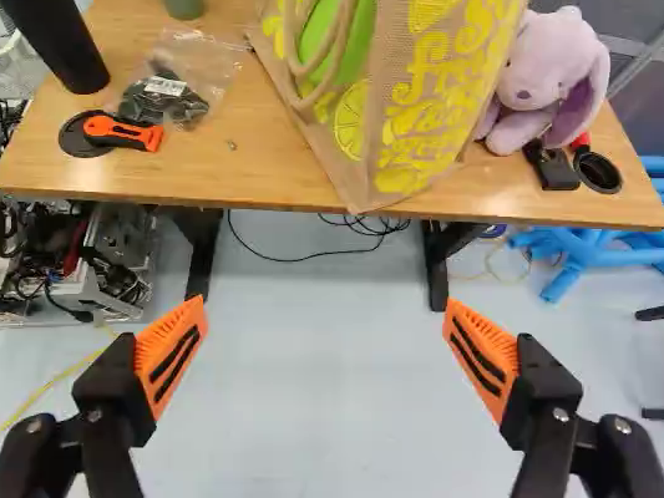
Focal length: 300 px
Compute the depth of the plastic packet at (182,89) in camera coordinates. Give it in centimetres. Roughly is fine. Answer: Around 44 centimetres.
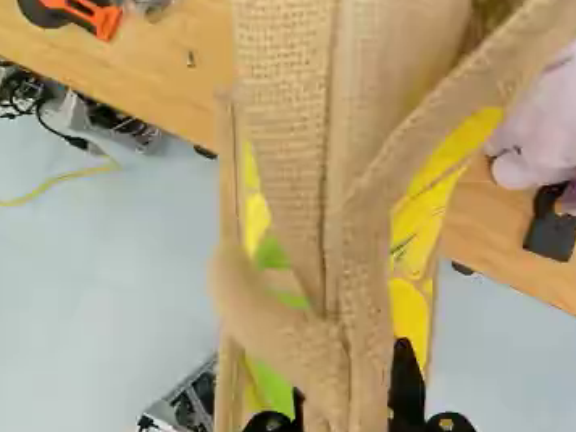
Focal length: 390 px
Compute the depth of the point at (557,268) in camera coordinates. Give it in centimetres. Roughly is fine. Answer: Around 46 centimetres.
